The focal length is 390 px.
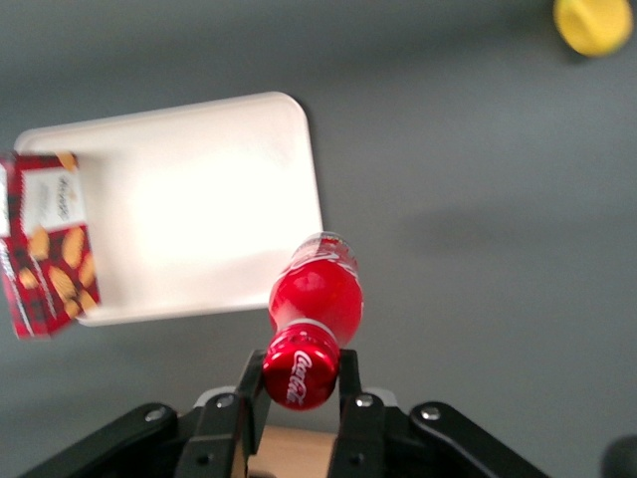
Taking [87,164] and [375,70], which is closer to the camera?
[375,70]

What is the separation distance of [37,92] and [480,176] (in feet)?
1.846

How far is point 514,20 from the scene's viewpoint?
437 millimetres

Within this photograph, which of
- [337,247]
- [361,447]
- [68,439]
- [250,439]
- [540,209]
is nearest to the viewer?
[361,447]

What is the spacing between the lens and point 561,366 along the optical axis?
536 mm

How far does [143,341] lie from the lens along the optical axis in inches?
21.63

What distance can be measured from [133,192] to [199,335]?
0.215 m

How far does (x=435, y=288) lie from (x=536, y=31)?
33.0 cm

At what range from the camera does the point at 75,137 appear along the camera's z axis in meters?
0.484

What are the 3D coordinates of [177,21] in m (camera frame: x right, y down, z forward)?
(-0.172, -0.258, 0.449)

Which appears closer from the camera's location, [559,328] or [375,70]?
[375,70]

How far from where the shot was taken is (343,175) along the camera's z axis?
0.484 m

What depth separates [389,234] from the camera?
0.500 m

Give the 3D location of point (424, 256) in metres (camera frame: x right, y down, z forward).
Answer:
(0.133, 0.022, 0.505)

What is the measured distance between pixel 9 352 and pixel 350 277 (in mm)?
612

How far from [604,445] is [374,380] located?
14.06 inches

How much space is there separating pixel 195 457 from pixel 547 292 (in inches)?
21.38

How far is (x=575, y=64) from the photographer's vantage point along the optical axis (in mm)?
445

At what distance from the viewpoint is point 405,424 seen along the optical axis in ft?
0.343

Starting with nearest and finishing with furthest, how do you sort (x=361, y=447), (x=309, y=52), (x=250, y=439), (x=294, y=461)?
(x=361, y=447) → (x=250, y=439) → (x=309, y=52) → (x=294, y=461)

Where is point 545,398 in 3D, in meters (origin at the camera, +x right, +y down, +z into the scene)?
(0.322, 0.230, 0.548)

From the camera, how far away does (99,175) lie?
49.5cm

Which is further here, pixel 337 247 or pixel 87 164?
pixel 87 164
